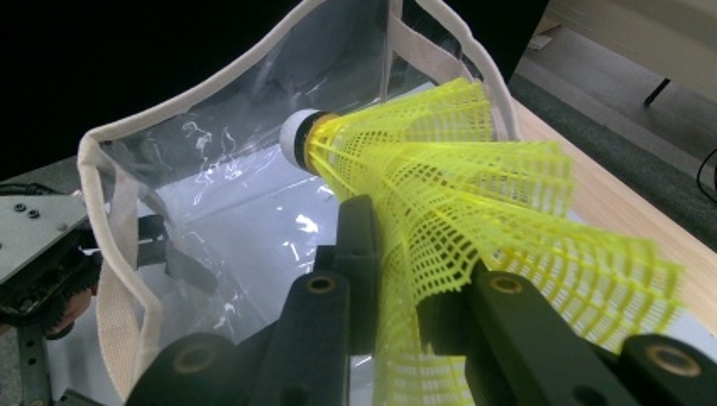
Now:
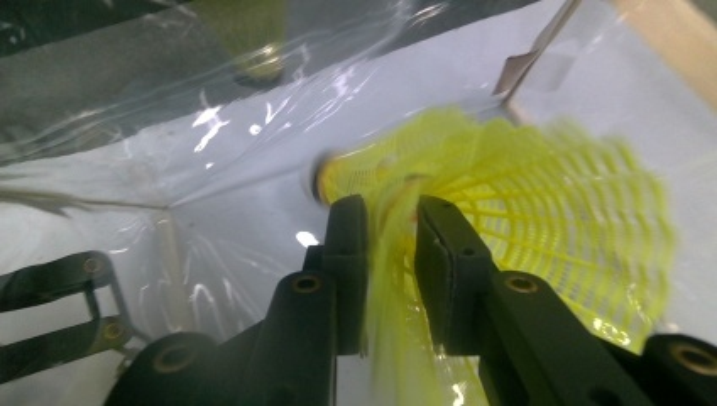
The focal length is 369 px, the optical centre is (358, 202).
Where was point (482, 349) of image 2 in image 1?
on the gripper
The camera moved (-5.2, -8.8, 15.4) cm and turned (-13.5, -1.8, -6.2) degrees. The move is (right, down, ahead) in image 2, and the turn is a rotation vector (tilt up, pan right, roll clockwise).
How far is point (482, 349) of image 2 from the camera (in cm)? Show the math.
In image 1: it moves with the camera, so can't triangulate
Depth ≈ 7.0 cm
